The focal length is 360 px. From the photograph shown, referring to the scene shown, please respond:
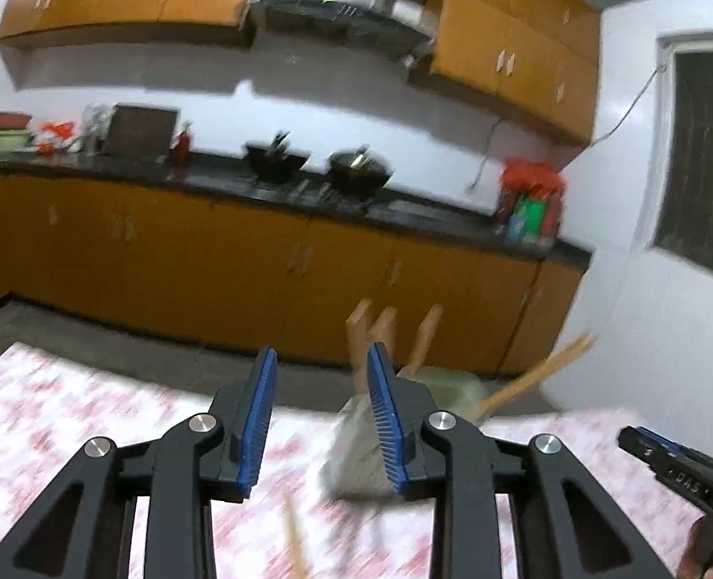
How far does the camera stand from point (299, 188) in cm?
154.6

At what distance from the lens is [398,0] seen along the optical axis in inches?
61.06

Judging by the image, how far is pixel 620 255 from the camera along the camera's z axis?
4.923ft

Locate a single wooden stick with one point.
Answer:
(300, 571)

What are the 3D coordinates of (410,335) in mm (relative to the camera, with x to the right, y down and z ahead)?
(257, 219, 1679)

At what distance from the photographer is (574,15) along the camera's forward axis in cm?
137.6

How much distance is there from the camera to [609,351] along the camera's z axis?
1488 millimetres

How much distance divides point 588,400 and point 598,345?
29.5 cm

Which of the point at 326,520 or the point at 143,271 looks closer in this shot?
the point at 326,520

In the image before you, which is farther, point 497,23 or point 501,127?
point 501,127

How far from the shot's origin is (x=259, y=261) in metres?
1.41

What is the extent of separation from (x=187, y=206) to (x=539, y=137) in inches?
85.08

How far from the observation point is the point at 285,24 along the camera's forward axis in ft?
4.55

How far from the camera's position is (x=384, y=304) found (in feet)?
5.21

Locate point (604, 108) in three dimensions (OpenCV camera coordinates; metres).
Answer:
(1.536, -1.033, 1.559)

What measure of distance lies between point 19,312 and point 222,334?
1.14 meters

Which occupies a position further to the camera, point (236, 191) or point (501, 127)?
point (501, 127)

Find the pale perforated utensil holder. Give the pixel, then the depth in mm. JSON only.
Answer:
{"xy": [358, 467], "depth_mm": 318}

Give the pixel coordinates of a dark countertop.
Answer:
[208, 174]

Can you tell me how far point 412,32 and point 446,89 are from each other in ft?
1.55
